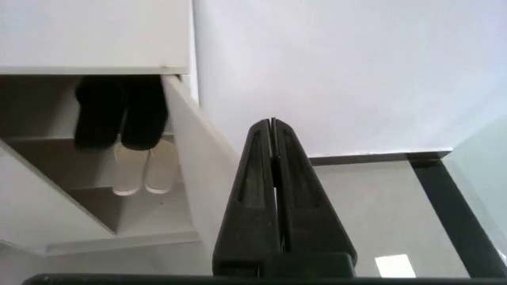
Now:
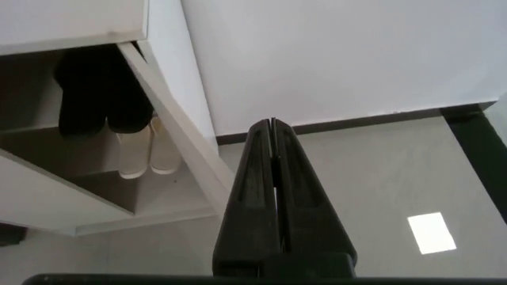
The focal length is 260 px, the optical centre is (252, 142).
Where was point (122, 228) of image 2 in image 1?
[98, 249]
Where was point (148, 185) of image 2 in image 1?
[134, 205]
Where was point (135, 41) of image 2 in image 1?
[179, 74]
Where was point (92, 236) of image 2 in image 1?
[64, 256]
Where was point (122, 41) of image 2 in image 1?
[170, 73]
